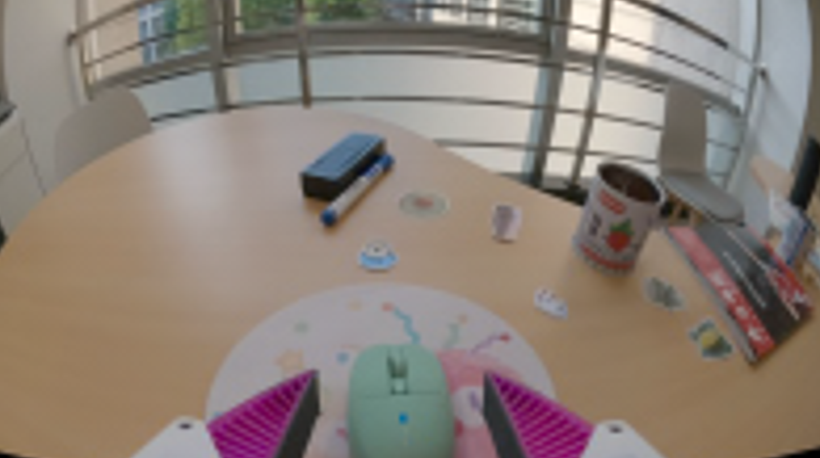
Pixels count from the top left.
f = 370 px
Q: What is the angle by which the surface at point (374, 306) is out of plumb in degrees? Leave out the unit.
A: 89
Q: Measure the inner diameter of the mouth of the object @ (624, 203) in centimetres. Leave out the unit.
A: 6.7
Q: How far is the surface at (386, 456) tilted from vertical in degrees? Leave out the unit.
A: 70
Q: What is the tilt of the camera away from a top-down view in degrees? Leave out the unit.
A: 53
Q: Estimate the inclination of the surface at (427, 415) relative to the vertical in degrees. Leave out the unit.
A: 78
